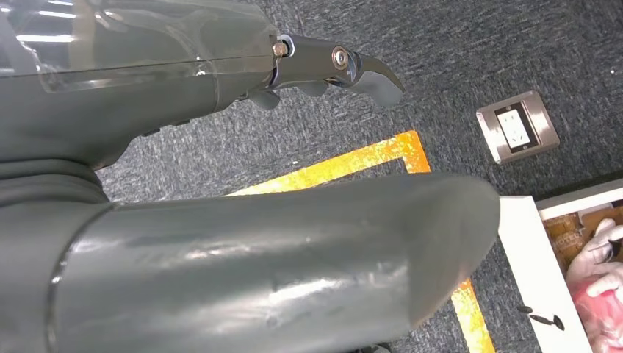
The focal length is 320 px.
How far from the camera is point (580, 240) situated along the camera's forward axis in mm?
568

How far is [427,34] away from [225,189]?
1.824 feet

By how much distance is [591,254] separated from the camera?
55.2 centimetres

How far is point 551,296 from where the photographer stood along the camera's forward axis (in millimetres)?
498

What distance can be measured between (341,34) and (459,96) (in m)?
0.287

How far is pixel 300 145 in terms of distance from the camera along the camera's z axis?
70.0 centimetres

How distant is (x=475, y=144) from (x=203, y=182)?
59.7 centimetres

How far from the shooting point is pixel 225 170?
73.1 cm

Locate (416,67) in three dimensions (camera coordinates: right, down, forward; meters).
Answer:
(0.217, -0.236, 0.662)

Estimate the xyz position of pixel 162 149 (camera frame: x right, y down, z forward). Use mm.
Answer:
(-366, -73, 766)

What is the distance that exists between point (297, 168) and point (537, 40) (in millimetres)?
545

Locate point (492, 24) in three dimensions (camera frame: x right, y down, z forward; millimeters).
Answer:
(365, -315, 638)

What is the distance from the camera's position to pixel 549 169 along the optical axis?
1.964 feet

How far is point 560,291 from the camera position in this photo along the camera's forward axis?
474 mm

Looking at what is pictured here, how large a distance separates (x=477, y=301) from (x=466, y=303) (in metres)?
0.021

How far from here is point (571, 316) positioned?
468 millimetres

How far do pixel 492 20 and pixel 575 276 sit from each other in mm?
512

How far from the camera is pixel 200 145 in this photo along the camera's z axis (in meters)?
0.747
